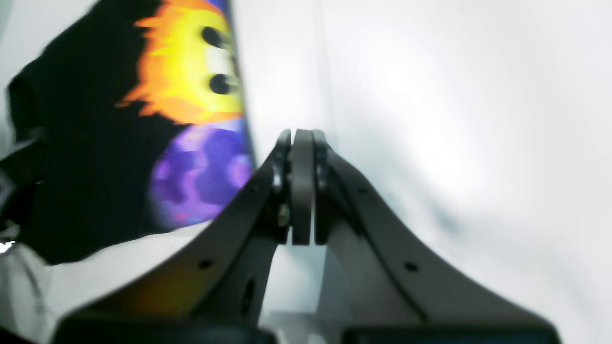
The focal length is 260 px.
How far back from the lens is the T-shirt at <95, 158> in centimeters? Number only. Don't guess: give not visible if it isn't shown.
23.0
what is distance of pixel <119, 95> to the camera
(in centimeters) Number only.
21.9
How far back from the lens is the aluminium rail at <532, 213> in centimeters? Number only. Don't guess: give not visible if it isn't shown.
not visible
